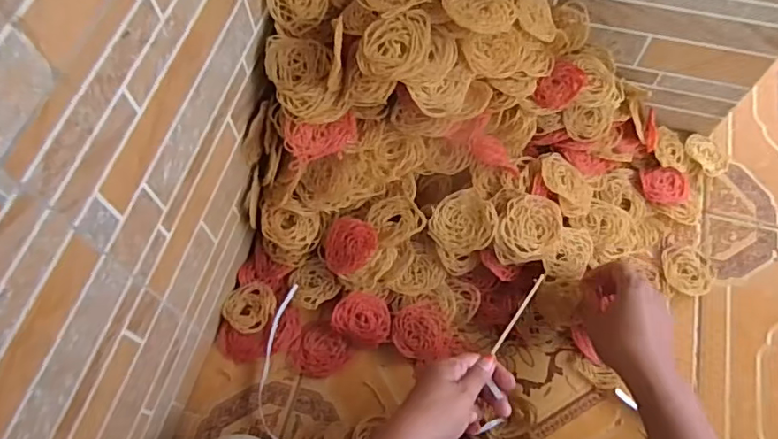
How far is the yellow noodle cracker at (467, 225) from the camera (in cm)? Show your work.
Opposite edges: (427, 223), (497, 223)
Actual size ≈ 7.1 cm
Size in pixels = 497 − 427 = 70 px
Focal length ≈ 560 px
Distance from the camera = focal length × actual size ÷ size in pixels = 560 × 7.1 ÷ 70 = 56.8 cm
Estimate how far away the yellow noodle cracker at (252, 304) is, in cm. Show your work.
Opposite edges: (266, 284), (235, 331)
Actual size ≈ 5.9 cm
Size in pixels = √((266 − 235)² + (331 − 284)²) = 56 px
Distance from the camera = focal length × actual size ÷ size in pixels = 560 × 5.9 ÷ 56 = 59.0 cm
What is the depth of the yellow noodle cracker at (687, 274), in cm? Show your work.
Opposite edges: (662, 271), (713, 271)
Actual size ≈ 5.8 cm
Size in pixels = 713 − 662 = 51 px
Distance from the camera = focal length × actual size ÷ size in pixels = 560 × 5.8 ÷ 51 = 63.7 cm
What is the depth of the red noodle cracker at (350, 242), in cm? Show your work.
Opposite edges: (347, 216), (347, 275)
Actual size ≈ 6.1 cm
Size in pixels = 275 − 216 = 59 px
Distance from the camera = focal length × actual size ÷ size in pixels = 560 × 6.1 ÷ 59 = 57.9 cm
